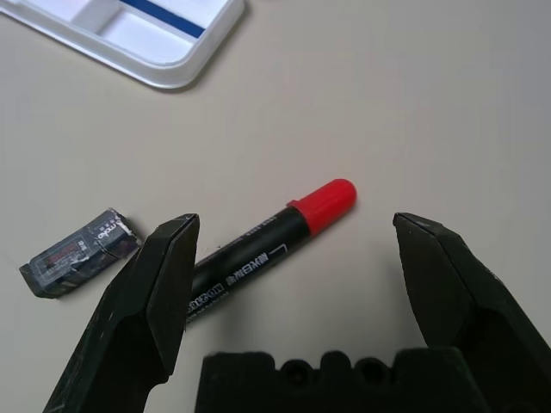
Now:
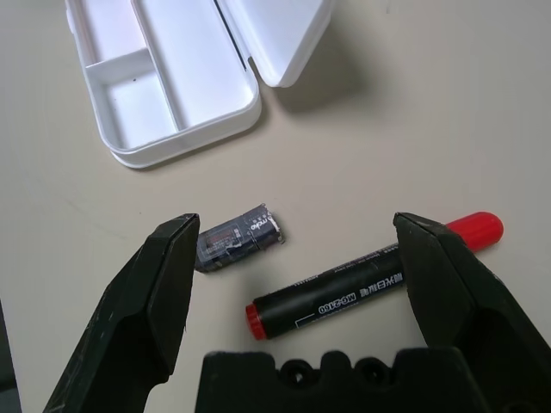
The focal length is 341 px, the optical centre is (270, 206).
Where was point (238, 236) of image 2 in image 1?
[83, 248]
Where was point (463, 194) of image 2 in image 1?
[319, 166]
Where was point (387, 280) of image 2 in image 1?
[253, 262]
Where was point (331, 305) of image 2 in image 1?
[197, 301]
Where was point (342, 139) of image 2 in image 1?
[194, 128]
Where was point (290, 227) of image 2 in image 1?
[149, 228]
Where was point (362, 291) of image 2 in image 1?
[228, 279]
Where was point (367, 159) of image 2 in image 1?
[222, 145]
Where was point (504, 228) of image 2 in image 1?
[357, 192]
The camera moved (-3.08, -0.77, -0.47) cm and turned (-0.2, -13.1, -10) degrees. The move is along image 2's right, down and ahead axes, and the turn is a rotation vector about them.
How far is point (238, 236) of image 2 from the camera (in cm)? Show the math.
Same point in image 1: (83, 248)
Lens distortion: small
Corrected for the turn = (83, 248) rotated by (0.2, 13.1, 10) degrees = (170, 219)
Shift in x = 170 - 238 = -68 px
Pixels from centre = 170 - 270 = -100 px
Depth = (focal length · move right - pixels from centre · move ahead) / shift = (341 · (-3.08) - (-100) · (-0.47)) / (-68) = (-1050.28 - 47) / (-68) = -1097.28 / (-68) = 16.1 cm
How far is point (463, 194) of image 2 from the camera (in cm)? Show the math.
Same point in image 1: (319, 166)
Lens distortion: small
Corrected for the turn = (319, 166) rotated by (0.2, 13.1, 10) degrees = (409, 179)
Shift in x = 409 - 463 = -54 px
Pixels from centre = 409 - 270 = 139 px
Depth = (focal length · move right - pixels from centre · move ahead) / shift = (341 · (-3.08) - 139 · (-0.47)) / (-54) = (-1050.28 - (-65.33)) / (-54) = -984.95 / (-54) = 18.2 cm
